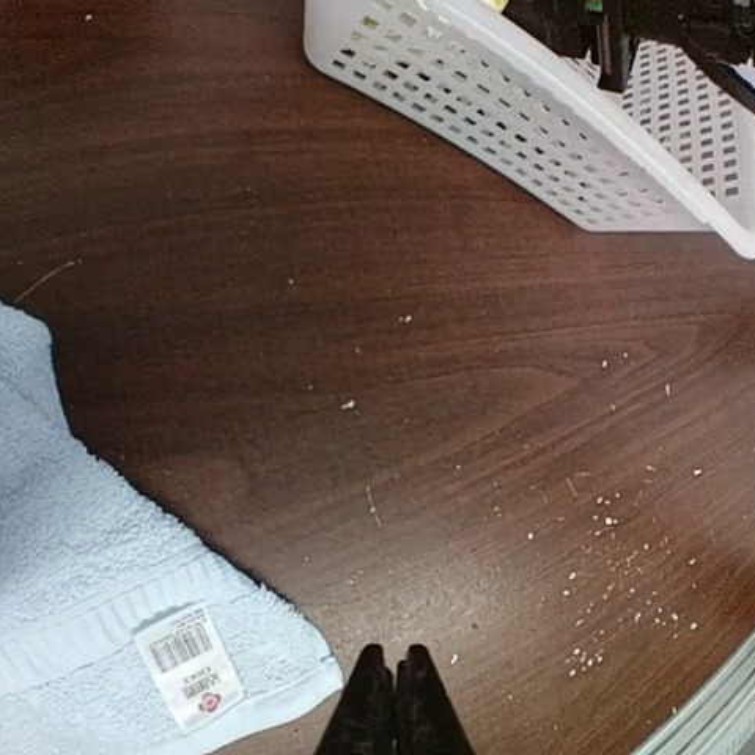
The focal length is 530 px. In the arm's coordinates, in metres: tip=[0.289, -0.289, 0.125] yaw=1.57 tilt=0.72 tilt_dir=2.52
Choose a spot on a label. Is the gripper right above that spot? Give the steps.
Label: pixel (181, 651)
Going straight down, the gripper lands at: (260, 565)
Offset right in the picture: about -0.034 m
Offset up in the picture: about -0.030 m
Picture right, in the arm's axes = (cos(yaw), sin(yaw)) = (cos(1.57), sin(1.57)) = (0.001, 1.000)
Picture up, in the arm's axes = (-sin(yaw), cos(yaw)) = (-1.000, 0.001)
Move = offset right * picture right + offset up * picture up = -0.034 * (0.001, 1.000) + (-0.030) * (-1.000, 0.001) = (0.030, -0.034) m
New position = tip + move = (0.289, -0.289) + (0.030, -0.034) = (0.319, -0.323) m
Distance to move = sqrt(0.030^2 + (-0.034)^2) = 0.045 m
Lined up (within 0.02 m)? 0.045 >= 0.02, so no
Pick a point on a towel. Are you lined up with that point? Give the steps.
Towel: pixel (55, 620)
Going straight down, the gripper lands at: (260, 565)
Offset right in the picture: about -0.077 m
Offset up in the picture: about -0.015 m
Picture right, in the arm's axes = (cos(yaw), sin(yaw)) = (cos(1.57), sin(1.57)) = (0.001, 1.000)
Picture up, in the arm's axes = (-sin(yaw), cos(yaw)) = (-1.000, 0.001)
Move = offset right * picture right + offset up * picture up = -0.077 * (0.001, 1.000) + (-0.015) * (-1.000, 0.001) = (0.015, -0.077) m
New position = tip + move = (0.289, -0.289) + (0.015, -0.077) = (0.304, -0.366) m
Distance to move = sqrt(0.015^2 + (-0.077)^2) = 0.078 m
Lined up (within 0.02 m)? 0.078 >= 0.02, so no
